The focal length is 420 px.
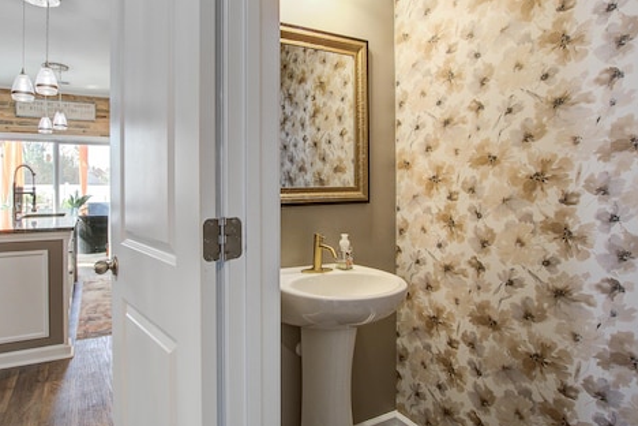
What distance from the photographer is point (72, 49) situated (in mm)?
3882

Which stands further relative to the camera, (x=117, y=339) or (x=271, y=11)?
(x=117, y=339)

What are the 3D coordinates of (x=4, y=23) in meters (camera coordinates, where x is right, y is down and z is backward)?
(-2.62, -1.57, -3.17)

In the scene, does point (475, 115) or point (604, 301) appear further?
point (475, 115)

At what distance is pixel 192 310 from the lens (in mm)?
859

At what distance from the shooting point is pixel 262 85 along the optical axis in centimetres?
87

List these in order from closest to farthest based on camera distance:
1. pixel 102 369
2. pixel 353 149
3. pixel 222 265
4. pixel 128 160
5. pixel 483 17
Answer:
pixel 222 265 < pixel 128 160 < pixel 483 17 < pixel 353 149 < pixel 102 369

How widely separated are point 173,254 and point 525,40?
4.35 ft

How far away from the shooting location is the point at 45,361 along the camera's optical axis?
2.70 meters

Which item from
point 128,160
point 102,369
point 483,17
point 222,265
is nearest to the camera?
point 222,265

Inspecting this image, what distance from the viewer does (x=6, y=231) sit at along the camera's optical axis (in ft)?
8.32

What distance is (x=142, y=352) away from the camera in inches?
45.3

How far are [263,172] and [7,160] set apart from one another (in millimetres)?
6331

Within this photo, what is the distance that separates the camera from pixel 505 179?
60.9 inches

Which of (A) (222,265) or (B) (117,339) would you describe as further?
(B) (117,339)

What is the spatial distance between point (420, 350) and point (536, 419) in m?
0.52

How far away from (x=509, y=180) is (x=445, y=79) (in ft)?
1.62

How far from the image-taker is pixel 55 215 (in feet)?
13.6

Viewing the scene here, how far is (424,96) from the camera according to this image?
1.83 m

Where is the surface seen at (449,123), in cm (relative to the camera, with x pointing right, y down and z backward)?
(52, -36, -173)

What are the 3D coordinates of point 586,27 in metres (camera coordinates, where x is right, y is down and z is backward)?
(0.79, -0.55, -1.29)

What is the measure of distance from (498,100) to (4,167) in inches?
251

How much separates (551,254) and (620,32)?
67 centimetres
